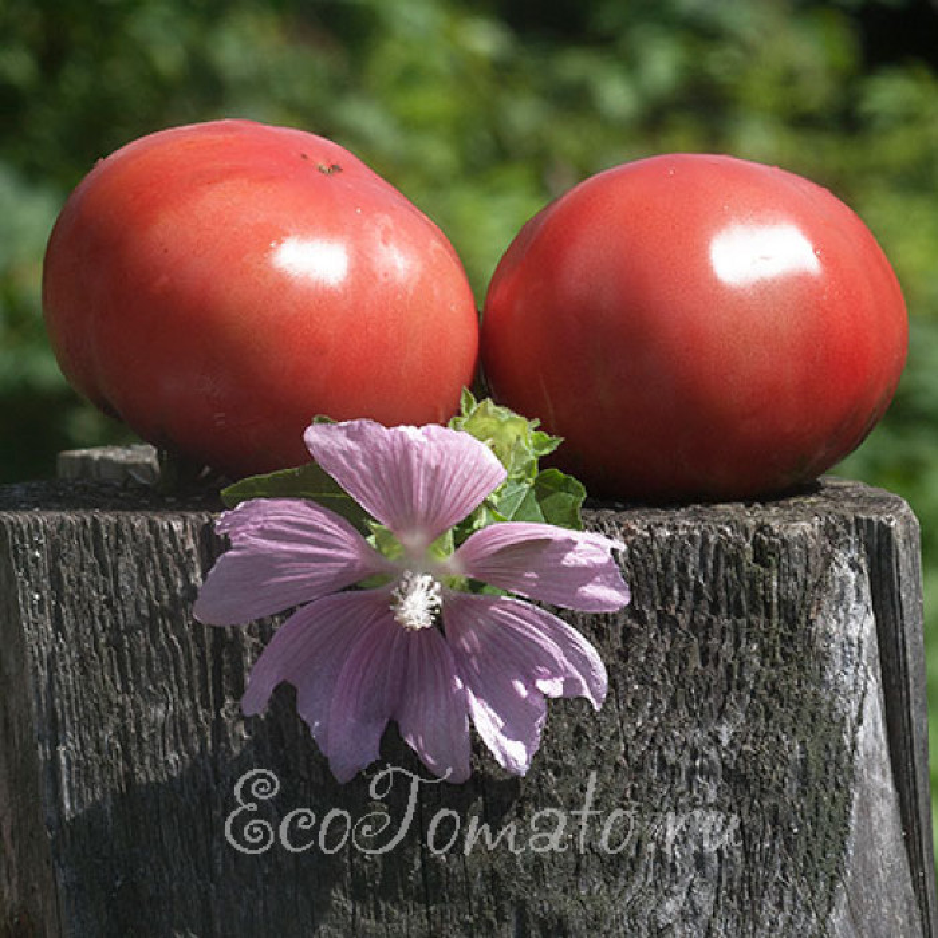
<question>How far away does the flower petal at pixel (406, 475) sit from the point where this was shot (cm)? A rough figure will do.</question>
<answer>about 43cm</answer>
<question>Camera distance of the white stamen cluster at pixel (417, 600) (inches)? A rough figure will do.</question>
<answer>about 17in</answer>
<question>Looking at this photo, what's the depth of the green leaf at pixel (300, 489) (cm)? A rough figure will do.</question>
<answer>about 45cm</answer>
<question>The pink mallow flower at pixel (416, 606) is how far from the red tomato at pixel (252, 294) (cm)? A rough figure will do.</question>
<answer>about 8cm</answer>
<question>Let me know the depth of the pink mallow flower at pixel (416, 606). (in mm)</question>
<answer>about 427mm</answer>
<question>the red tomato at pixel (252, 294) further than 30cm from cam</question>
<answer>yes</answer>
